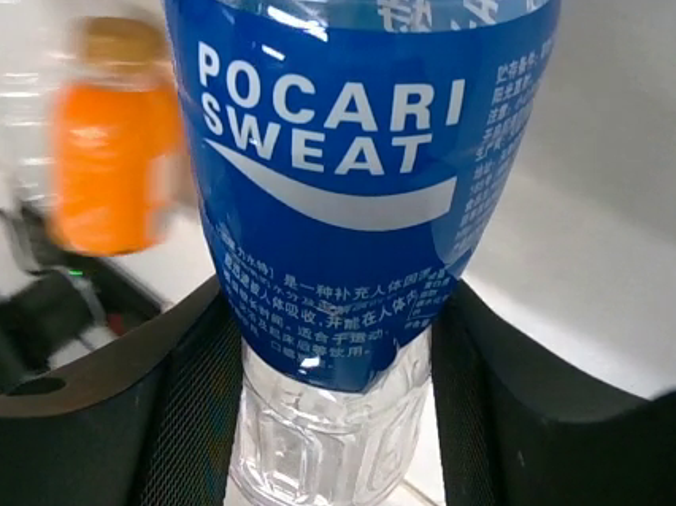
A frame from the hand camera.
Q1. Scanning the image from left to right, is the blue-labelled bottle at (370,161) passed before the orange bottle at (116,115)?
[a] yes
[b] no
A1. b

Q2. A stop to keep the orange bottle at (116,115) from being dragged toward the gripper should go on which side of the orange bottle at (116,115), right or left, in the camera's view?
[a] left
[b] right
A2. b

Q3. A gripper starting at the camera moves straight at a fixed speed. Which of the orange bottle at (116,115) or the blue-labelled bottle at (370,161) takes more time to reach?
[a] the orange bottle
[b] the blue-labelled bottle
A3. a

